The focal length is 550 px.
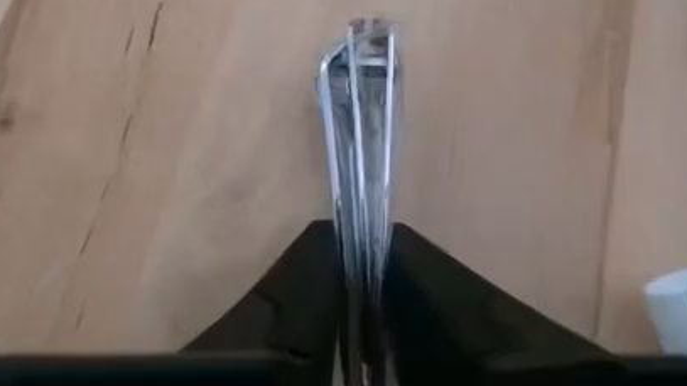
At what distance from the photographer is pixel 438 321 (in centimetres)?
7.1

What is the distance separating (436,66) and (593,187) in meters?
0.039

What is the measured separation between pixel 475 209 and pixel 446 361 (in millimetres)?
43

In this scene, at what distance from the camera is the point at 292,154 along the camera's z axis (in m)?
0.103

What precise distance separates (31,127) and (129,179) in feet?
0.069

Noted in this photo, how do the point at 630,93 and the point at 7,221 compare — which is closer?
the point at 7,221

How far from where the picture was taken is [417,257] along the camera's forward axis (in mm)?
89

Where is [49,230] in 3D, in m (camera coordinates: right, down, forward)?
(-0.053, 0.007, 0.095)

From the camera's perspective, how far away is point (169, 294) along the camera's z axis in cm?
9.6

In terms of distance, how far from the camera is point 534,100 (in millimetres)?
111

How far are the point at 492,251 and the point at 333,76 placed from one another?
4.5 cm

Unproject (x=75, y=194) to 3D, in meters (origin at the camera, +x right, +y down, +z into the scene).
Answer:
(-0.049, 0.000, 0.096)

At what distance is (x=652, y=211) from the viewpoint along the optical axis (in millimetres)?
111

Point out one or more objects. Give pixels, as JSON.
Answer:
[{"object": "slim clear-wrapped packet", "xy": [358, 118]}]

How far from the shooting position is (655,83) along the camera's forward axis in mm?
115

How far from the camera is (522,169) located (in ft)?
0.356
